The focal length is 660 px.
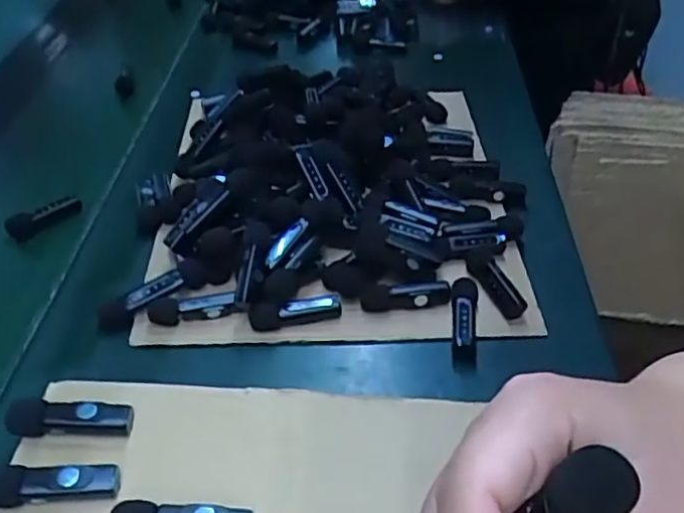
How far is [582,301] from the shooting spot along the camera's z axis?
49.3cm

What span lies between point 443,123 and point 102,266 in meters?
0.35

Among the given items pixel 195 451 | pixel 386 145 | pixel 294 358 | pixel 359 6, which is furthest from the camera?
pixel 359 6

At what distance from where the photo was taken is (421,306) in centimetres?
47.9

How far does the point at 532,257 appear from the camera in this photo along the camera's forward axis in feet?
1.71

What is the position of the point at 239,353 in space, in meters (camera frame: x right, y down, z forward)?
(-0.071, 0.067, 0.458)

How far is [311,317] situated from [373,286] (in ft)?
0.17

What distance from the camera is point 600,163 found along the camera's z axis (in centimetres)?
74.7

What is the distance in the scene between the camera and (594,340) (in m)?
0.47

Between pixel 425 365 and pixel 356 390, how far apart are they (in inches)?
2.00

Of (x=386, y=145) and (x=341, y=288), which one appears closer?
(x=341, y=288)

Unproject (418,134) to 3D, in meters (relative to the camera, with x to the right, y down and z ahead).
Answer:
(0.072, -0.114, 0.620)

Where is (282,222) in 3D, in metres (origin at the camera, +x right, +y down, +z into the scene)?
(-0.045, -0.025, 0.495)

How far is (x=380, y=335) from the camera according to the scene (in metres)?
0.47

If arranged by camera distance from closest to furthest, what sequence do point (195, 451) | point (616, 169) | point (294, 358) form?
point (195, 451) → point (294, 358) → point (616, 169)

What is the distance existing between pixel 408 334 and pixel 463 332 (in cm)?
4.0

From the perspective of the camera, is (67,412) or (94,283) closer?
(67,412)

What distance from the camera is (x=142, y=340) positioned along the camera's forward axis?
18.14 inches

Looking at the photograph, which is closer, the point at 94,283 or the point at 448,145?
the point at 94,283

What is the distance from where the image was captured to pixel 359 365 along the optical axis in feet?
1.47

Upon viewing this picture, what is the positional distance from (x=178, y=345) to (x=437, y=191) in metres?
0.25

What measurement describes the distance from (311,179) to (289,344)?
0.440ft

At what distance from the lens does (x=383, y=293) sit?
480 millimetres
